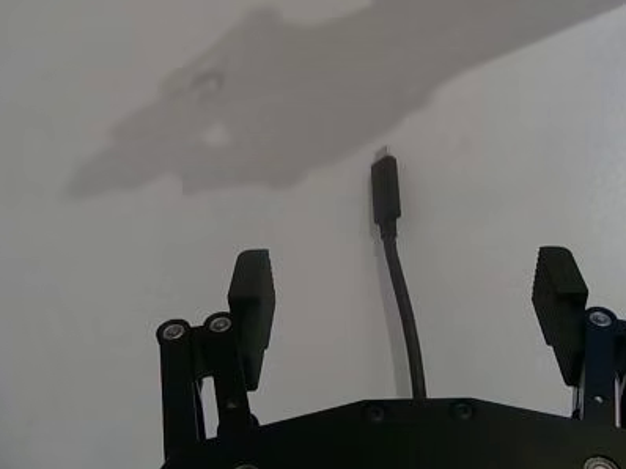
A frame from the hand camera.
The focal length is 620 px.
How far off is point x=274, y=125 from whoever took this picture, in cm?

30.6 centimeters

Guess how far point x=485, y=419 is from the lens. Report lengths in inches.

4.5 inches

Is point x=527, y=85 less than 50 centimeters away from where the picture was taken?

yes

